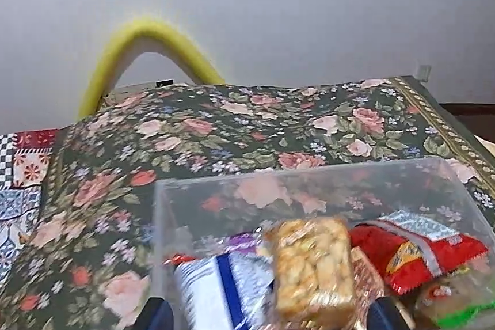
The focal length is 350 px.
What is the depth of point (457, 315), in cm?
19.8
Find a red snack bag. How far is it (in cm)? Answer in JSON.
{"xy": [421, 252], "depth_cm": 22.8}
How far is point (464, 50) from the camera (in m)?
1.523
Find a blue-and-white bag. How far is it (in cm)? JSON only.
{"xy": [225, 307], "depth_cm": 20.3}
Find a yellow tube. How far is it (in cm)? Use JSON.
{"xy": [147, 29], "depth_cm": 109.0}
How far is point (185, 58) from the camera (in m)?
1.218
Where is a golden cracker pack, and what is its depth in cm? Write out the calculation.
Location: (315, 281)
Edge pixels: (274, 281), (354, 270)
Apparent size = sqrt((354 - 274)^2 + (281 - 270)^2) = 81 px
Physical size ≈ 4.7 cm
Depth = focal length * physical size / apparent size = 350 * 4.7 / 81 = 20.3 cm
